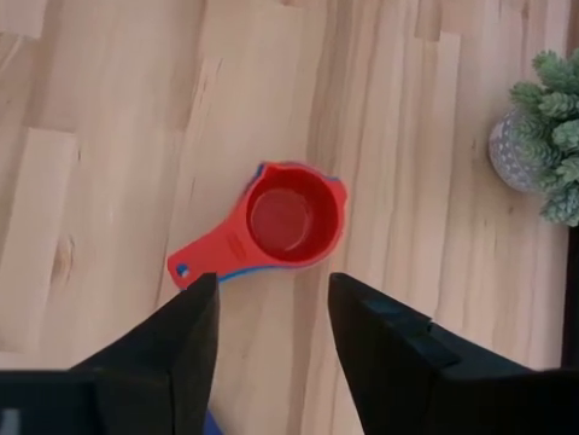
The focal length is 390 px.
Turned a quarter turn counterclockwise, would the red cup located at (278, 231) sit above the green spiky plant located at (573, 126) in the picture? No
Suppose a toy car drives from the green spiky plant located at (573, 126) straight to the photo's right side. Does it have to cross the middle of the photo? No
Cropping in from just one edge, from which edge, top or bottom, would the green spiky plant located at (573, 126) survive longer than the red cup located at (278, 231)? Bottom
